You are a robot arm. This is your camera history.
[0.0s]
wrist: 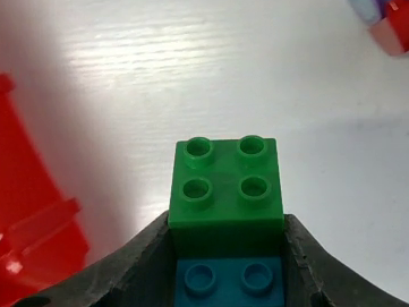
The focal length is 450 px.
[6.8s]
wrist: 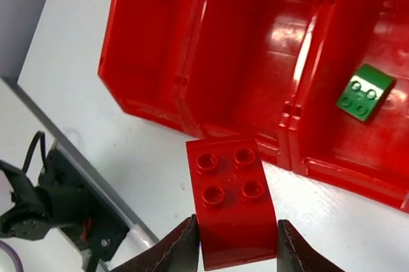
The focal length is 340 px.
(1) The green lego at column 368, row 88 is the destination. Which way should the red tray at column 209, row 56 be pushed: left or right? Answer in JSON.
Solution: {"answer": "right"}
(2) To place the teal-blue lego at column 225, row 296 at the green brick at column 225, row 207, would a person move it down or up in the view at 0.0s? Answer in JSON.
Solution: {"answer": "up"}
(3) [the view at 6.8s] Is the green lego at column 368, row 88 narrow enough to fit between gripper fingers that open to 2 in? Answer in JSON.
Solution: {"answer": true}
